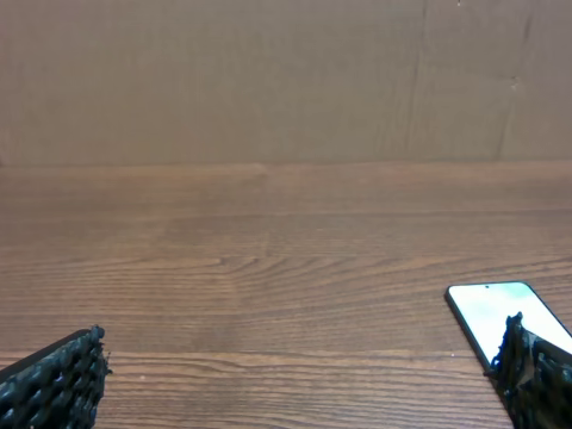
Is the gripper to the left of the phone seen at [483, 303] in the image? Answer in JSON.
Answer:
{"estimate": true}
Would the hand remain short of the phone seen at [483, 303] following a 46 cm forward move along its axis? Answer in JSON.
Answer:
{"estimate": false}
